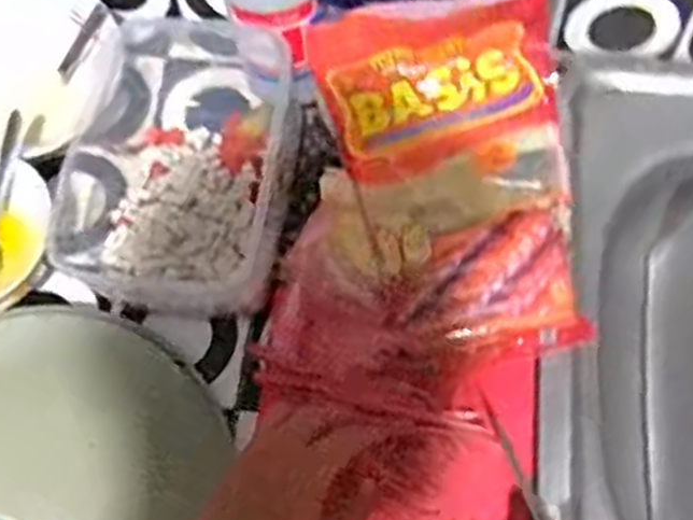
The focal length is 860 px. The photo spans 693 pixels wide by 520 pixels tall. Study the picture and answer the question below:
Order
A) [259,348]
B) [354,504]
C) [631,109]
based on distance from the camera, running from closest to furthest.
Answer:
[354,504], [259,348], [631,109]

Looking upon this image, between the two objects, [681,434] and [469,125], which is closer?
[469,125]

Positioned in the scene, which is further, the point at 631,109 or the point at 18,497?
the point at 631,109

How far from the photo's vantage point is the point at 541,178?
571 millimetres

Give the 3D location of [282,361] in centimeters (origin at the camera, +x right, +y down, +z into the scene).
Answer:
(-4.2, 6.8, 57.9)

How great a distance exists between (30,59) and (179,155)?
0.135 meters

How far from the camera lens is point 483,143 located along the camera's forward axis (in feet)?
1.788

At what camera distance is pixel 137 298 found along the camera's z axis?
0.596 m

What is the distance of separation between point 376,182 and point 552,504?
0.232 meters

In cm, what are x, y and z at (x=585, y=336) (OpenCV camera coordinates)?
(16.2, 5.2, 56.7)

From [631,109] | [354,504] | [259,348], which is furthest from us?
[631,109]

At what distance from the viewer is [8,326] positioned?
0.579m

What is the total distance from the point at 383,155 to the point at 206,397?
198mm

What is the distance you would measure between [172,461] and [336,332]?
0.444ft

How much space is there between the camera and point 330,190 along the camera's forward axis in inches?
23.14

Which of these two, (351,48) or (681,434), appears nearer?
(351,48)

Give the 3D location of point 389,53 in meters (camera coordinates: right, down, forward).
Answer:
(0.028, -0.131, 0.547)

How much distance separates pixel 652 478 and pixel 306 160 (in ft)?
1.159

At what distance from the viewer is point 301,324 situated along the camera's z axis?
1.892ft

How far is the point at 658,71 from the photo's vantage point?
0.665 m

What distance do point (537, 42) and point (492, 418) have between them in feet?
0.808

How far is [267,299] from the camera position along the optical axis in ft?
1.970

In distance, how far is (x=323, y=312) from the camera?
0.574m
